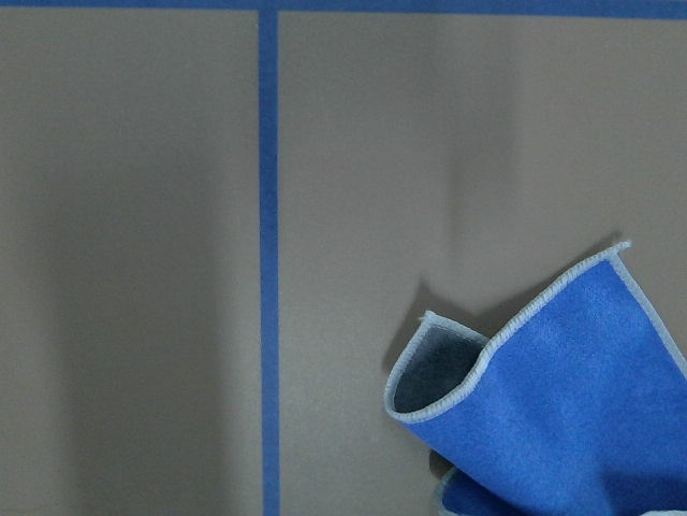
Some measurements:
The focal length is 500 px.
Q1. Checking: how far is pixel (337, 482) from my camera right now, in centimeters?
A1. About 29.8 cm.

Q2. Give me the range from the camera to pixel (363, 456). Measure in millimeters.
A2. About 296 mm.

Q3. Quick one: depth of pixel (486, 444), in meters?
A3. About 0.254 m.

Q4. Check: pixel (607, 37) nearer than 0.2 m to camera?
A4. No.

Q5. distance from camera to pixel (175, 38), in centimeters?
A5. About 25.6 cm.

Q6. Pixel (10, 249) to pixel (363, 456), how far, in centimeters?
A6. About 23.0 cm.

